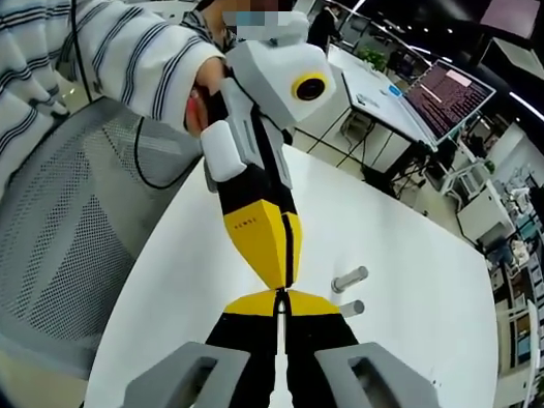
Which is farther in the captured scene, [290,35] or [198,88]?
[198,88]

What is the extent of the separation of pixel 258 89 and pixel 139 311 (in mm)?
265

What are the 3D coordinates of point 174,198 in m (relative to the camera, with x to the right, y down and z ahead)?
(-0.151, -0.008, 0.315)

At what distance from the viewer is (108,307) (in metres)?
0.214

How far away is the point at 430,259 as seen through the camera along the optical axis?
45.7 centimetres

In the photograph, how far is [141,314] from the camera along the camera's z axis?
0.204m

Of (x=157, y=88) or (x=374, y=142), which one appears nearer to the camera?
(x=157, y=88)

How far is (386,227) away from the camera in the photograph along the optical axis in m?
0.457

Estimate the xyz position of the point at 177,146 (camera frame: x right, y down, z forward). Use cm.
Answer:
(-15.8, -9.5, 33.4)

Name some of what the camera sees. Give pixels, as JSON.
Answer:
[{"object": "grey mesh chair", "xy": [60, 232]}]

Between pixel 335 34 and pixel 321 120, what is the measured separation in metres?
2.138

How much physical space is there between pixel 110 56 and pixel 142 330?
1.004 feet

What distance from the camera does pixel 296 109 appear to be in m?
0.160

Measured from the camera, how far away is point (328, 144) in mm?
2107

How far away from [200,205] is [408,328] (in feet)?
1.452

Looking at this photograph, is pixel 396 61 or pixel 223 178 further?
pixel 396 61

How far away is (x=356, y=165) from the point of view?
6.713 ft

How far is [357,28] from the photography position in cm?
336.4
